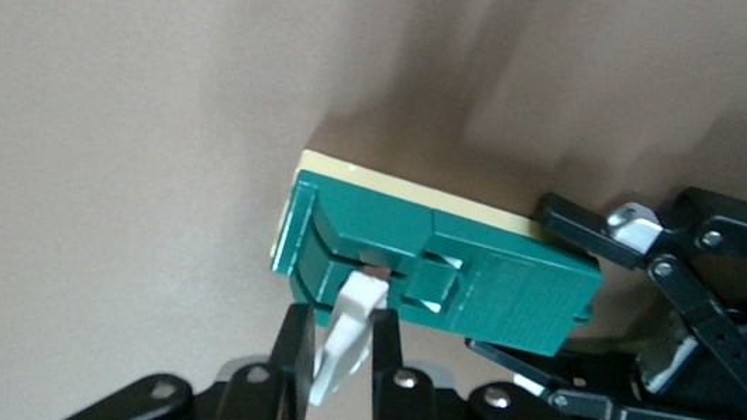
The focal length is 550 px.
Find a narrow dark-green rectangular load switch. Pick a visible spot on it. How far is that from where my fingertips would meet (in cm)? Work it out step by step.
Where the fingertips would meet: pixel (318, 336), depth ≈ 16.4 cm
Narrow dark-green rectangular load switch: pixel (474, 269), depth ≈ 19.2 cm
Forward = object depth - fingertip depth = 19.2 - 16.4 = 2.8 cm
Right of the fingertips ≈ 5.3 cm
Down from the fingertips ≈ -1.3 cm
Total distance = √(forward² + right² + down²) = √(2.8² + 5.3² + (-1.3)²) = 6.1 cm
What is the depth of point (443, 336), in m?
0.24
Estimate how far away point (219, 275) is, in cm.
23.8
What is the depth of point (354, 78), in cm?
19.9
